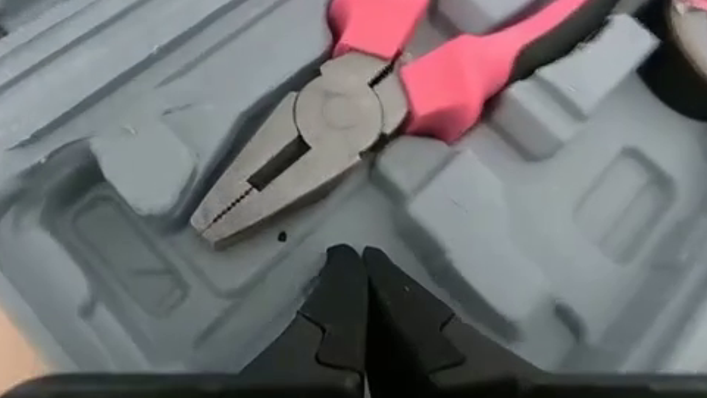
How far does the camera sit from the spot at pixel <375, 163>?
About 114 mm
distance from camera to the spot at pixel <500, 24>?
About 126 mm
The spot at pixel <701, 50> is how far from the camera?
About 137 mm
